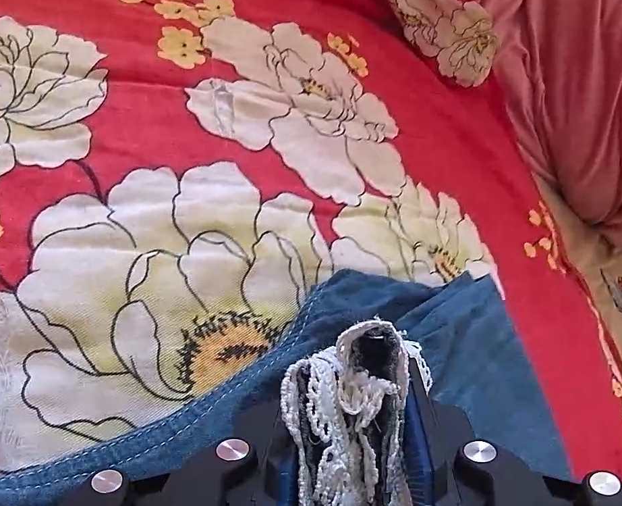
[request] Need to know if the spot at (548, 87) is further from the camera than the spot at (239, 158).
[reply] yep
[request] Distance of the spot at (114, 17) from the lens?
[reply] The camera is 18.8 cm from the spot at (114, 17).
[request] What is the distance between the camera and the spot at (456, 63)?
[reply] Close to 40.8 cm.
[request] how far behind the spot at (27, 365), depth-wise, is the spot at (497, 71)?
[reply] by 39.8 cm
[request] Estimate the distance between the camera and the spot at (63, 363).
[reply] I'd estimate 10.3 cm.
